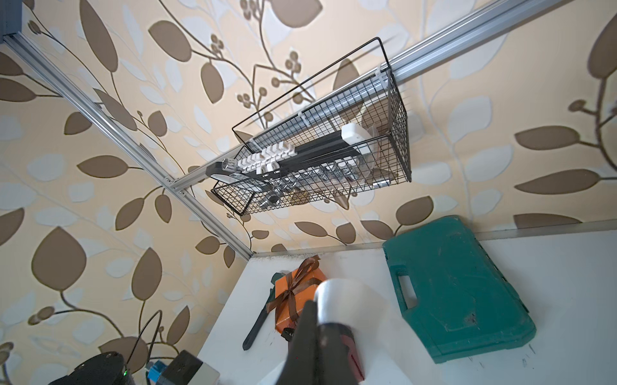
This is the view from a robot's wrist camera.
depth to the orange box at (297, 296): 22.7 in
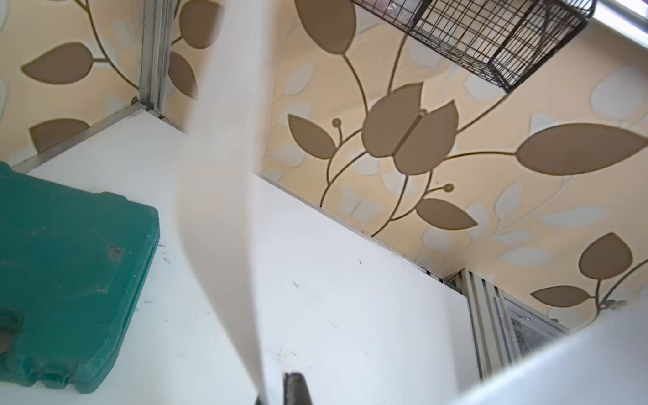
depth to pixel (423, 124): 21.4 in
